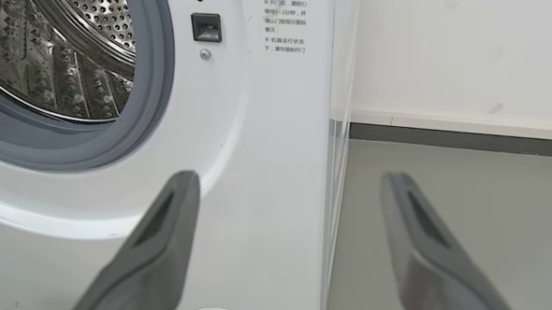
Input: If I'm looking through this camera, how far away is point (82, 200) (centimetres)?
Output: 51.2cm
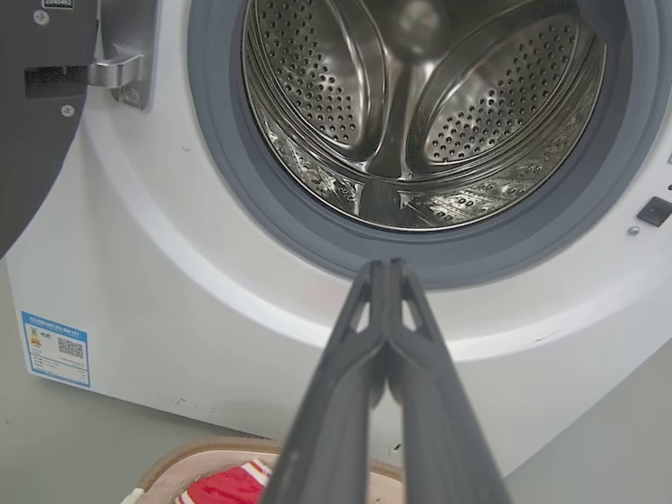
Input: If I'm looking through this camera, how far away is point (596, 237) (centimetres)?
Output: 35.9cm
